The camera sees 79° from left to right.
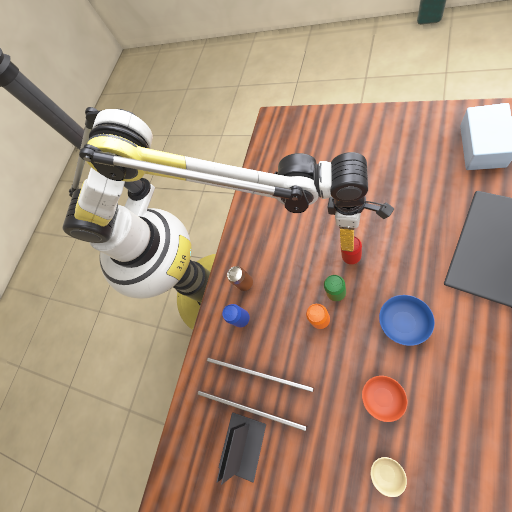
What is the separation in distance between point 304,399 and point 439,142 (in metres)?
0.938

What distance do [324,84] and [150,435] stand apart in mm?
2594

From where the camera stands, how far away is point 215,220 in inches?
85.00

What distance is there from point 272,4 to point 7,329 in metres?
3.260

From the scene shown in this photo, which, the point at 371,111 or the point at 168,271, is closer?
the point at 168,271

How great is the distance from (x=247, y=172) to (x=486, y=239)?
0.746m

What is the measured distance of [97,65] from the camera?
3.010 metres

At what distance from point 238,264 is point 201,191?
1.326m

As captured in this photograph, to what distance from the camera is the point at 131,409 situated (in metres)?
1.857

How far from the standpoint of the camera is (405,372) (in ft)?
2.769

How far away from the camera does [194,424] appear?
95.8cm

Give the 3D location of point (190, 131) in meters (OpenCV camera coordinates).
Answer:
(-0.534, -1.015, 2.540)

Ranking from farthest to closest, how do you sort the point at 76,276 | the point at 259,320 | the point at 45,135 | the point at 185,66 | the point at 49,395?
the point at 185,66 → the point at 45,135 → the point at 76,276 → the point at 49,395 → the point at 259,320

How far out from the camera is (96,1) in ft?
9.267

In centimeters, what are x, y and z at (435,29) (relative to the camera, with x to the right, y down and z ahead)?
(125.7, -158.6, 218.2)

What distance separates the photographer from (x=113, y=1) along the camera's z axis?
278.4cm

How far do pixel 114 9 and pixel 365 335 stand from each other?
3551 mm

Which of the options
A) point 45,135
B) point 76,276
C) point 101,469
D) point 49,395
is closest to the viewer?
point 101,469

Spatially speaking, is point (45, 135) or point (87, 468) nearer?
point (87, 468)

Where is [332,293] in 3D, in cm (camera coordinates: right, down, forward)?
(21.5, 10.5, 87.5)

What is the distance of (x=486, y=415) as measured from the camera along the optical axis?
2.503ft

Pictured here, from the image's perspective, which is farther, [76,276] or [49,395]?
[76,276]

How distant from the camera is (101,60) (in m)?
3.043
